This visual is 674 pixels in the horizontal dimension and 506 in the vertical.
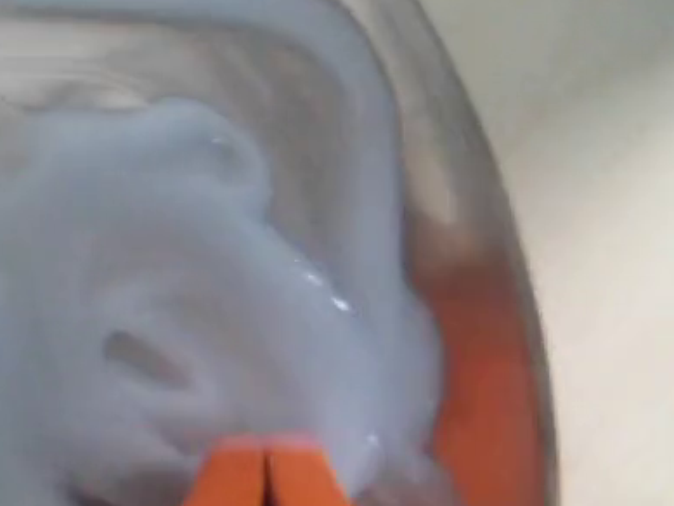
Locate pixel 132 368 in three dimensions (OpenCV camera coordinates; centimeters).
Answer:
(-2.8, 1.6, 11.6)

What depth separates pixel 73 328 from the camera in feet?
0.37

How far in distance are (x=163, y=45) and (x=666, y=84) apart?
0.08 m

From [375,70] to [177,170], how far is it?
32mm

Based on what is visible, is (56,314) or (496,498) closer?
(56,314)

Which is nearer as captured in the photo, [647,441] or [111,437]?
[111,437]

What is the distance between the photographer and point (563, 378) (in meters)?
0.14

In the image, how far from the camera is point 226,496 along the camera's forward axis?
9.7cm

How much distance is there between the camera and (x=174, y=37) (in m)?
0.12

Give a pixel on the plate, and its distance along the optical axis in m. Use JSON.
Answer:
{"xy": [492, 248], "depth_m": 0.134}

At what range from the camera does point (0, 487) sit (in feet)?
0.37

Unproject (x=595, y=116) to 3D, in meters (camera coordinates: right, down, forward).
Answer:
(0.041, -0.022, 0.142)

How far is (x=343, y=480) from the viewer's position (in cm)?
12.5

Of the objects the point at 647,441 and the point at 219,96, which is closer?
the point at 219,96

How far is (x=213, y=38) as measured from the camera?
118 millimetres

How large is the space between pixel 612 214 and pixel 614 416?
0.03 m

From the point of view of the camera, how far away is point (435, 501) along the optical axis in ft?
0.43

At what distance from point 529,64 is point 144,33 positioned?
6.0cm
